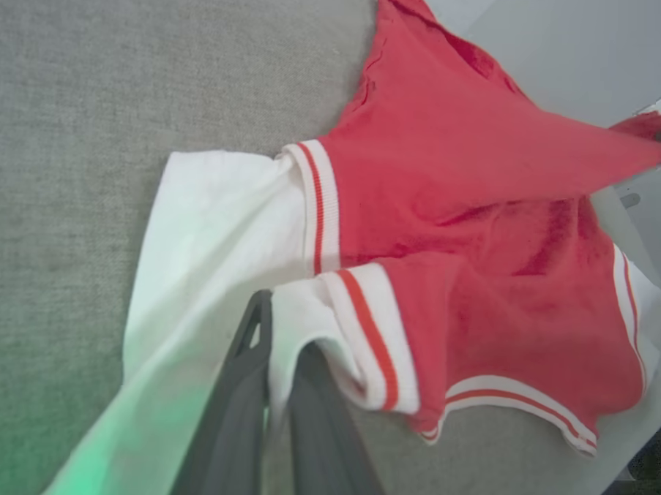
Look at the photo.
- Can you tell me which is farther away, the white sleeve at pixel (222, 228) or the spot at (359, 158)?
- The spot at (359, 158)
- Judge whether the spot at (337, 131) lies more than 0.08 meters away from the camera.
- Yes
